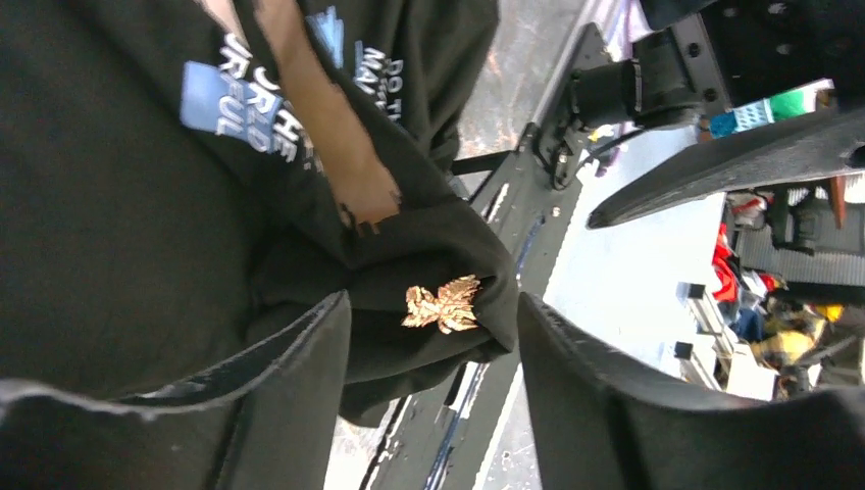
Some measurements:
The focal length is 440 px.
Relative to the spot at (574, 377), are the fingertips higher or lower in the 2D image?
higher
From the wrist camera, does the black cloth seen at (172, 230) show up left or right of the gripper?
left
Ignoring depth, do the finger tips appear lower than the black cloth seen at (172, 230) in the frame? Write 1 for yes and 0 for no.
1
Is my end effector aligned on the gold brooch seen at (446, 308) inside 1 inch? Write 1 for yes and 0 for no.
0
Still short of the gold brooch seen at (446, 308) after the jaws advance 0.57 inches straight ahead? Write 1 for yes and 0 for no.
1
